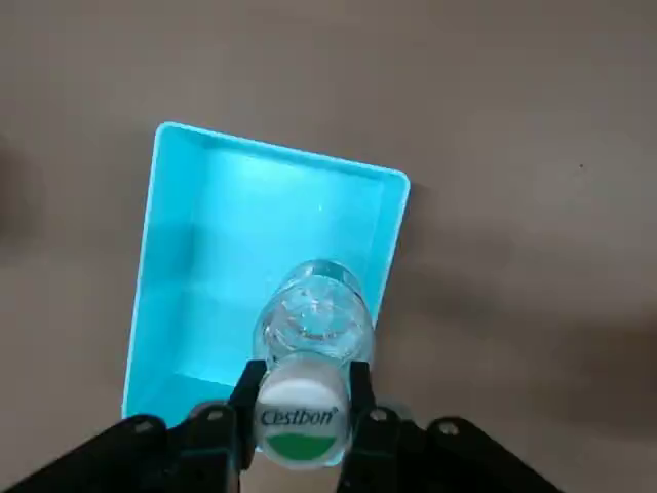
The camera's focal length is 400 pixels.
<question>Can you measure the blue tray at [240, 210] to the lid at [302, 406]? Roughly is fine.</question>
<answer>38 cm</answer>
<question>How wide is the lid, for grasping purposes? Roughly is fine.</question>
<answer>3 cm</answer>
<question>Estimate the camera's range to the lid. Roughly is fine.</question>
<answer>12 cm</answer>
